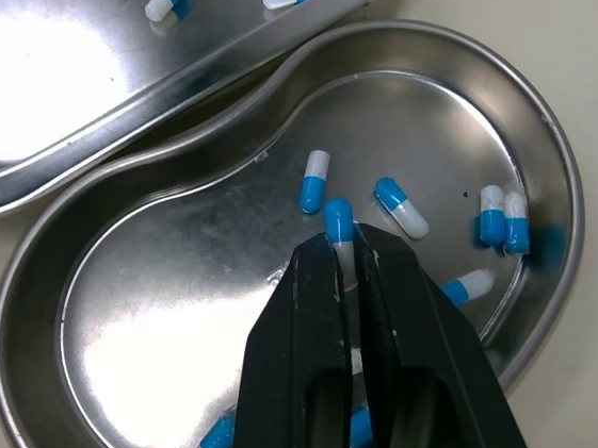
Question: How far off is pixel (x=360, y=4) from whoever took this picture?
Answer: Roughly 141 mm.

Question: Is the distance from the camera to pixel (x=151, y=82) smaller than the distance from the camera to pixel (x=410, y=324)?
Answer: Nope

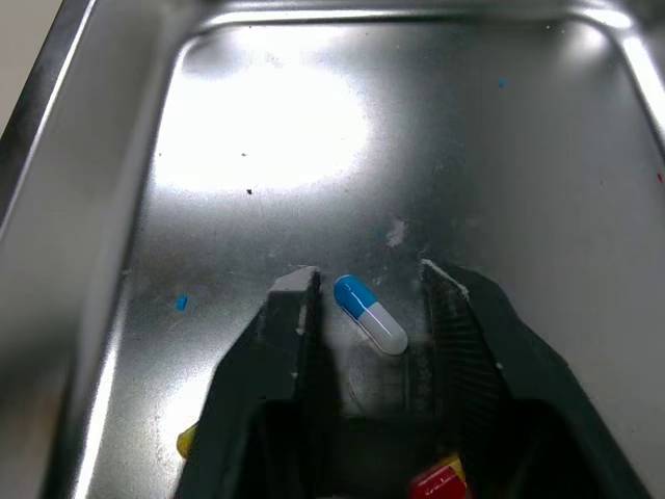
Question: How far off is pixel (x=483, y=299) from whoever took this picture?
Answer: Roughly 73 mm.

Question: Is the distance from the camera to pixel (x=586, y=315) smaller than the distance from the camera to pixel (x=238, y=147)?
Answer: Yep

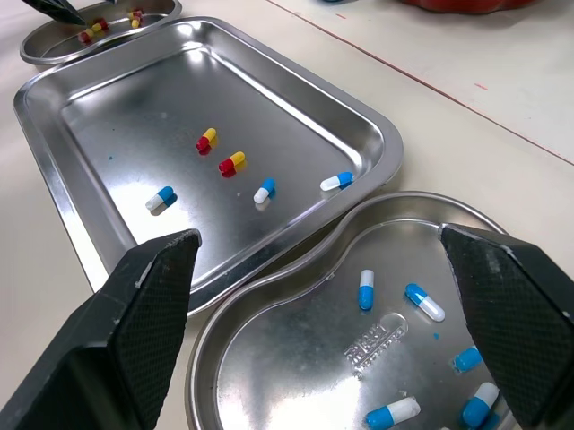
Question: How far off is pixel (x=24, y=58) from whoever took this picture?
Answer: Roughly 358 mm.

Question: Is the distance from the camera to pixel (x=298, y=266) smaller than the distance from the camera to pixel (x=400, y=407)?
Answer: Nope

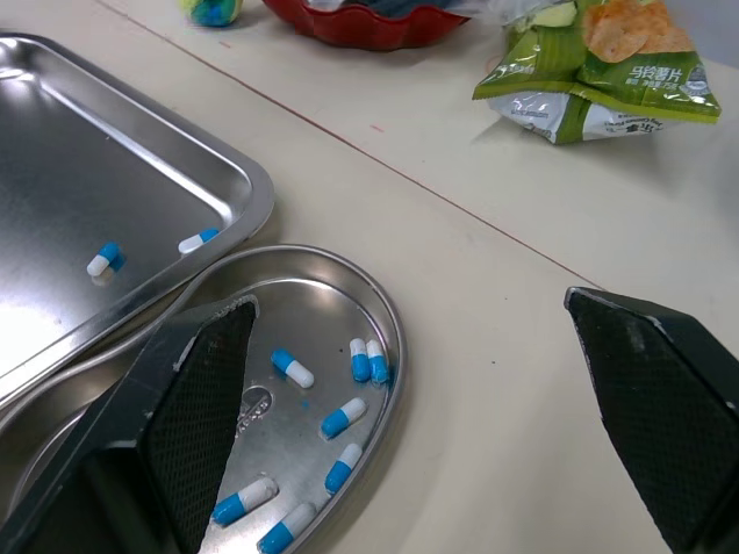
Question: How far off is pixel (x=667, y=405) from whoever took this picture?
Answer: Roughly 69 mm.

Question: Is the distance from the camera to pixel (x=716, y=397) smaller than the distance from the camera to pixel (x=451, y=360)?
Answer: Yep

